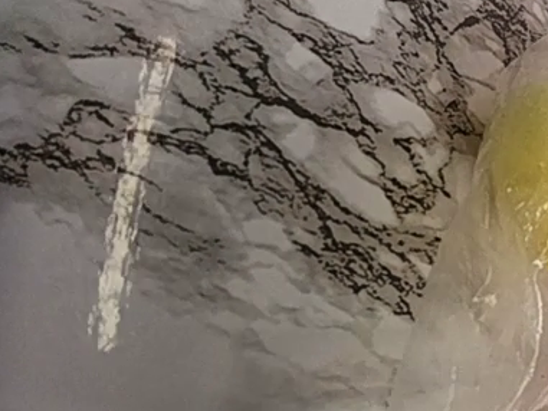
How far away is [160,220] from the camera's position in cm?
8.5

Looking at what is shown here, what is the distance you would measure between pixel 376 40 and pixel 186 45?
46 mm

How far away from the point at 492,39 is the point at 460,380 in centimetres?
9.9

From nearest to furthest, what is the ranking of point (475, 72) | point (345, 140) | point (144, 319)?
point (144, 319) < point (345, 140) < point (475, 72)

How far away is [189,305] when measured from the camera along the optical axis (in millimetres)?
87

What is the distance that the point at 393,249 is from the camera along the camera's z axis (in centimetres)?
11.1

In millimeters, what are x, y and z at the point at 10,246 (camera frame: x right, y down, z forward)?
(-44, 6, 72)

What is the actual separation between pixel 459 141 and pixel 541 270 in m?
0.041

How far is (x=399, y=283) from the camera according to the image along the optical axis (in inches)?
4.40

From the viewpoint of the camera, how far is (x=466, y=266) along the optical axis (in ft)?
0.357

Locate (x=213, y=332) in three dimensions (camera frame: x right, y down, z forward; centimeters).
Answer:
(-1.2, 2.4, 9.0)

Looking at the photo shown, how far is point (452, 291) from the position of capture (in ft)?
0.354

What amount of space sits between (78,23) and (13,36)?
0.038ft

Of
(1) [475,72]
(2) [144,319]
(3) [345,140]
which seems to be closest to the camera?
(2) [144,319]

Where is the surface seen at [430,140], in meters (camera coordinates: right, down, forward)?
(0.039, -0.017, 0.117)

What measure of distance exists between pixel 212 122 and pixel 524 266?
3.22 inches

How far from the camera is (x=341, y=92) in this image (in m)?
0.103

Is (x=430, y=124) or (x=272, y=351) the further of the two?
(x=430, y=124)

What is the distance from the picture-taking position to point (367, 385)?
10.7 cm

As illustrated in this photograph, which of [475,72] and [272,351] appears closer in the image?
[272,351]

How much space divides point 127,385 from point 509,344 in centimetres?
9.3

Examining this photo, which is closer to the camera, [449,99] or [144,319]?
[144,319]

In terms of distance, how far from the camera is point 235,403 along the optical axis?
91 millimetres
